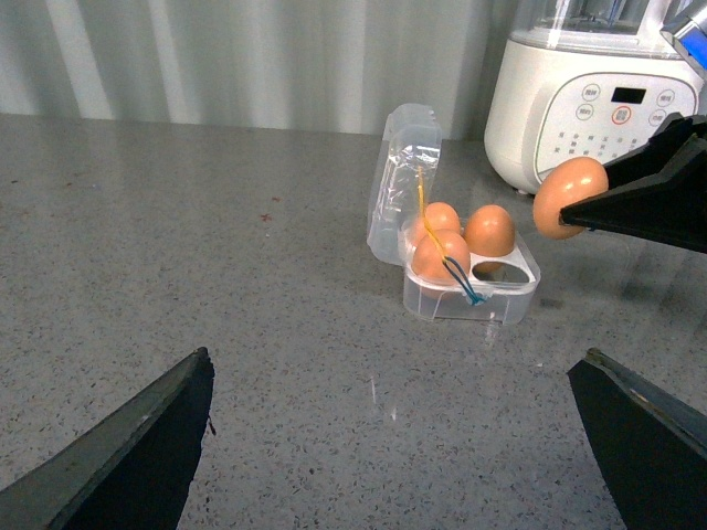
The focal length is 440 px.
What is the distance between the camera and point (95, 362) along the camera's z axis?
279mm

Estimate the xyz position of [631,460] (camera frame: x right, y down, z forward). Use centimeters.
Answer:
(5.3, 3.6, 8.3)

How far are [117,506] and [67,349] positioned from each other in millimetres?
268

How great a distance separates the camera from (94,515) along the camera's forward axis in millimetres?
61

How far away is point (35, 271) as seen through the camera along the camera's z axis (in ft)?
1.188

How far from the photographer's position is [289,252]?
1.332 ft

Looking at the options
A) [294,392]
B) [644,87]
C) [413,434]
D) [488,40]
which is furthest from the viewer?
[488,40]

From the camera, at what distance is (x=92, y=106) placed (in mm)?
755

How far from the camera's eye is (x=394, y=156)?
275 mm

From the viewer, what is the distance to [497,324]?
0.328 metres

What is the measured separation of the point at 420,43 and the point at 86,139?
1.746 feet

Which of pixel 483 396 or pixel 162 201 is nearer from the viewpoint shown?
pixel 483 396

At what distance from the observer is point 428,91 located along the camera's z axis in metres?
0.716

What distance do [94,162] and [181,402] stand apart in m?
0.613

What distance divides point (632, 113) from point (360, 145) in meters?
0.379

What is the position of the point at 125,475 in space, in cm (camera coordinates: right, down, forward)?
(-3.5, 3.2, 6.8)

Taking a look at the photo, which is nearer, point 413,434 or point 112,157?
point 413,434

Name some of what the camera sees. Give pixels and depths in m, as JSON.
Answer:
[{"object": "box", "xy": [465, 298], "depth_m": 0.314}, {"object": "white kitchen appliance", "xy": [586, 105], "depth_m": 0.448}]
